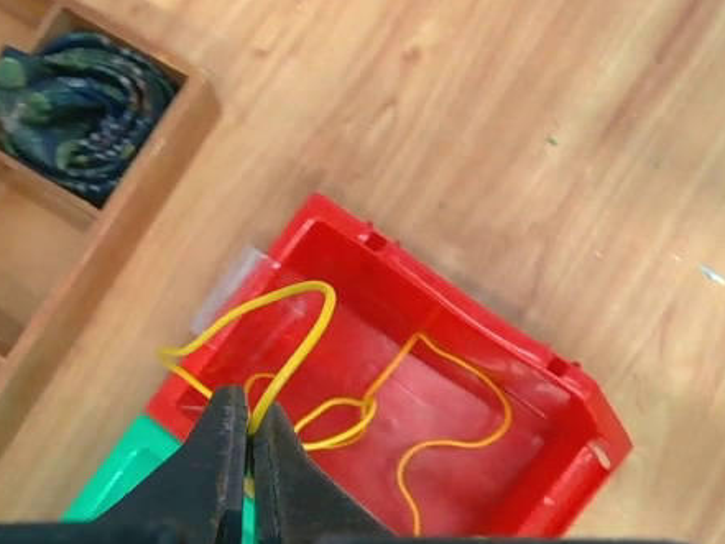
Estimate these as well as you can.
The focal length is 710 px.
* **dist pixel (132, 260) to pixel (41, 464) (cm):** 12.1
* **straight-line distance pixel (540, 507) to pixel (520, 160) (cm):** 17.9
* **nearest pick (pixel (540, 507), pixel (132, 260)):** pixel (540, 507)
